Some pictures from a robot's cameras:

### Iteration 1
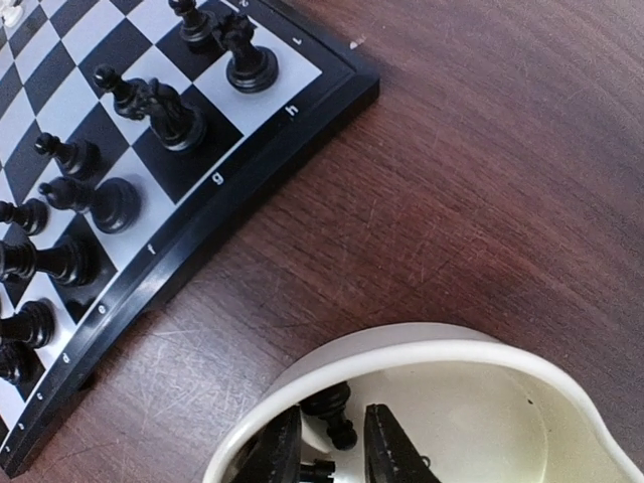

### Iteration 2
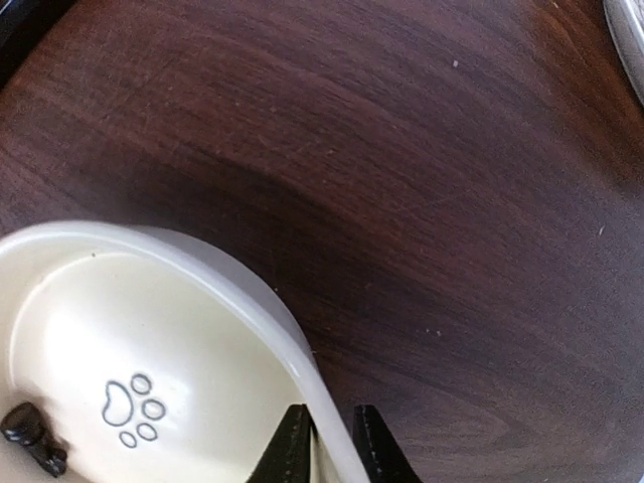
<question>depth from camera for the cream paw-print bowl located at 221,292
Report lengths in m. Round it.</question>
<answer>The range from the camera to the cream paw-print bowl located at 221,292 is 0.07 meters.</answer>
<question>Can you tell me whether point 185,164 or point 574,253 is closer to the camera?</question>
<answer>Between point 574,253 and point 185,164, the nearer to the camera turns out to be point 185,164.</answer>
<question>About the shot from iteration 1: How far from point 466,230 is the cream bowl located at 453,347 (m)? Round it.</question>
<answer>Point 466,230 lies at a distance from the cream bowl located at 453,347 of about 0.05 meters.</answer>
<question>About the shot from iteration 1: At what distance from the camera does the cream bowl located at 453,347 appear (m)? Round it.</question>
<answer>From where the picture was taken, the cream bowl located at 453,347 is about 0.07 meters away.</answer>
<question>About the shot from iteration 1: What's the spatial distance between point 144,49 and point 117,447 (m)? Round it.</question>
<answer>Point 144,49 and point 117,447 are 0.17 meters apart.</answer>
